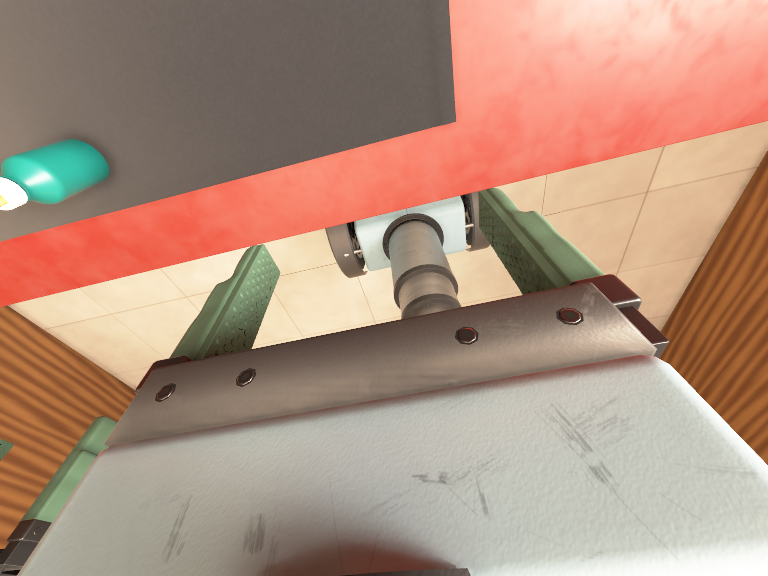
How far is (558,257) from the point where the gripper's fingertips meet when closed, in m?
0.088

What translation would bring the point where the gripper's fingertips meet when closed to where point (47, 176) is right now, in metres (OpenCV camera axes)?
(-0.350, -0.090, 0.152)

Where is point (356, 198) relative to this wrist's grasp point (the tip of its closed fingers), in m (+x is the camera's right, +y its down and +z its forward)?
(-0.034, -0.104, 0.270)

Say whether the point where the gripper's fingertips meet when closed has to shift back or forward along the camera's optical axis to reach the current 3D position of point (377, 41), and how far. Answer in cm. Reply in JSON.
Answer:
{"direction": "forward", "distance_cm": 15.8}

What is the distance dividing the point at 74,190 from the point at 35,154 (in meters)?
0.042

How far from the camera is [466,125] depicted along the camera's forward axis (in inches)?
14.39

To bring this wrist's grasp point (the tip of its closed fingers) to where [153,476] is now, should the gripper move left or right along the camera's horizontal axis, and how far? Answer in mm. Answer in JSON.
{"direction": "left", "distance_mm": 35}

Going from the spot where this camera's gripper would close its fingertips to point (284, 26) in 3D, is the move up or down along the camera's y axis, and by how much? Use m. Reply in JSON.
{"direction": "up", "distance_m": 0.244}

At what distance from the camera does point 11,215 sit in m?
0.408

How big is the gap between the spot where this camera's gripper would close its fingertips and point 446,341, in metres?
0.100

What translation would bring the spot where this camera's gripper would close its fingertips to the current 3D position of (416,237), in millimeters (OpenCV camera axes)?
(96, -111, 636)

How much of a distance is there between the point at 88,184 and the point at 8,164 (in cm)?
6.2

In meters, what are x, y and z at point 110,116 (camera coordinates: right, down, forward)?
(-0.325, -0.204, 0.339)

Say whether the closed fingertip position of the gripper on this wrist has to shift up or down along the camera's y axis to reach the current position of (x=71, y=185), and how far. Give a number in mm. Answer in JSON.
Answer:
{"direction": "up", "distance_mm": 89}

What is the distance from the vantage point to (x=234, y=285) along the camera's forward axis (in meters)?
0.123

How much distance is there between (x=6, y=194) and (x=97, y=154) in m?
0.112

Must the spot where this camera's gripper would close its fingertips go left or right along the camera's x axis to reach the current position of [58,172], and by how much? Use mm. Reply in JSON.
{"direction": "left", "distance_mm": 348}

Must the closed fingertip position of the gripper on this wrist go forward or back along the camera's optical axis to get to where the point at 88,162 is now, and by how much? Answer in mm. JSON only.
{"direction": "forward", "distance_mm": 194}

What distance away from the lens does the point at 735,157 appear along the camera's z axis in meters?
1.171

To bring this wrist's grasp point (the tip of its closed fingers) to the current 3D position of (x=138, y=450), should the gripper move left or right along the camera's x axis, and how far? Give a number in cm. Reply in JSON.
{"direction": "left", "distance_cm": 4.2}
